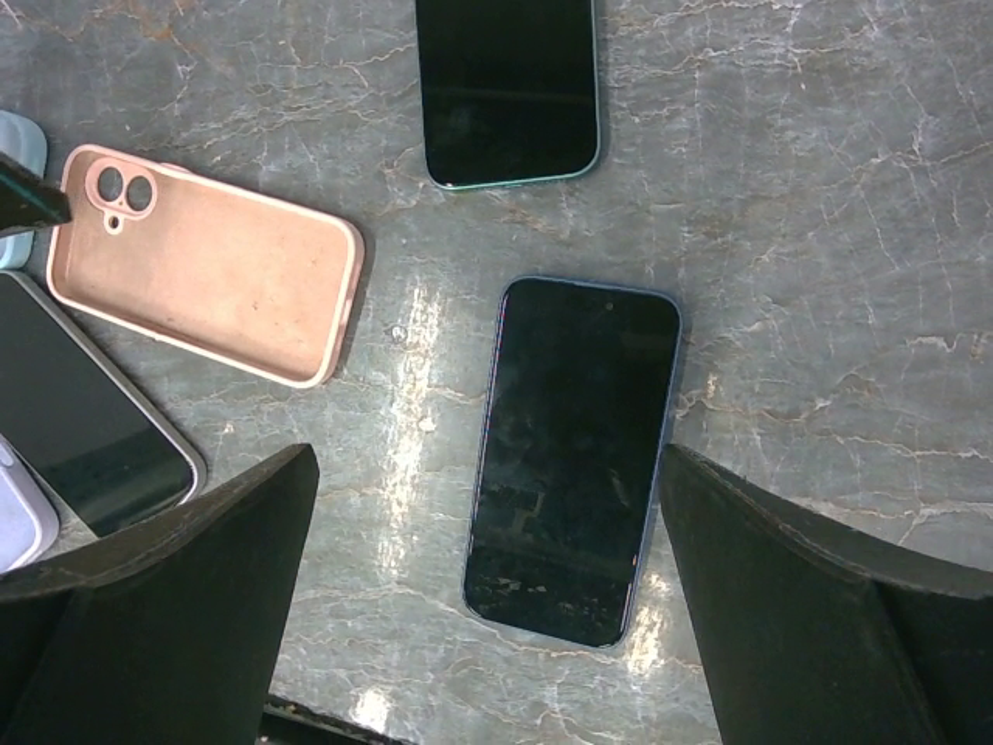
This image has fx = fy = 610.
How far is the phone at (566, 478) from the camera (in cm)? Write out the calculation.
True size: about 14.4 cm
Edges: (544, 633), (595, 286)
Size in the image = sqrt((595 - 544)^2 + (633 - 286)^2) = 351 px
Distance from the camera = focal length * true size / size in the image = 610 * 14.4 / 351 = 25.0 cm
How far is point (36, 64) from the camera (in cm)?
29.0
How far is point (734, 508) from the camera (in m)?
0.10
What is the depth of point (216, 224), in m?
0.27
